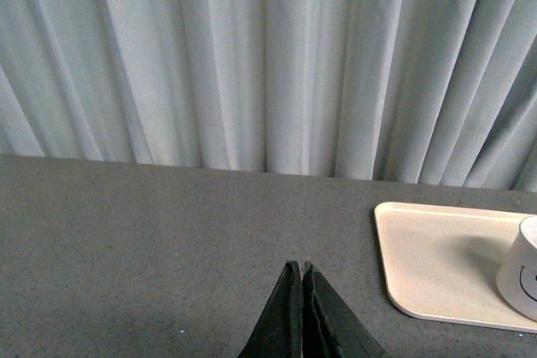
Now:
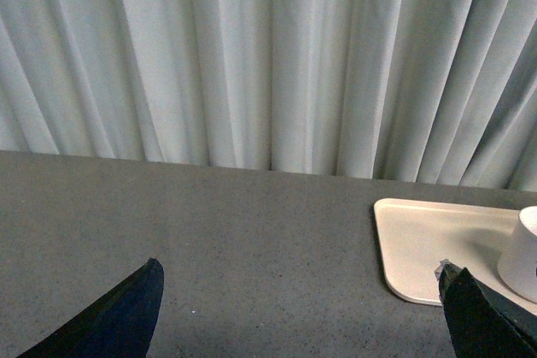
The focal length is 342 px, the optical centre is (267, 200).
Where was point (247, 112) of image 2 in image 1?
[240, 111]
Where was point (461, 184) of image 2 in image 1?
[465, 185]
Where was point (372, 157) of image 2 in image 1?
[372, 158]
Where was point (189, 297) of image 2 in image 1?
[177, 315]
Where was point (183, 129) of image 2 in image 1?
[173, 130]
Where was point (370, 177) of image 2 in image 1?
[369, 178]
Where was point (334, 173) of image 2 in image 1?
[332, 175]
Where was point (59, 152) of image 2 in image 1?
[44, 154]
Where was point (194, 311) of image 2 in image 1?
[182, 330]
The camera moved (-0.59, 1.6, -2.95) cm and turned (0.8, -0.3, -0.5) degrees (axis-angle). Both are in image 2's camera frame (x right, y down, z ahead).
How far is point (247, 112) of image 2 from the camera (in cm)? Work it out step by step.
Same point in image 1: (240, 111)
Lens distortion: small
Without the rotation = (240, 111) rotated by (-0.8, 0.3, 0.5) degrees = (243, 116)
Disparity in x = 243 - 247 = -4 px, too small to triangulate
Depth: about 64.9 cm
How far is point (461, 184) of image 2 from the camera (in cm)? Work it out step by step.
Same point in image 1: (465, 185)
Lens distortion: small
Without the rotation = (465, 185) rotated by (-0.8, 0.3, 0.5) degrees = (467, 191)
Disparity in y = 191 - 184 = 7 px, too small to triangulate
Depth: about 65.7 cm
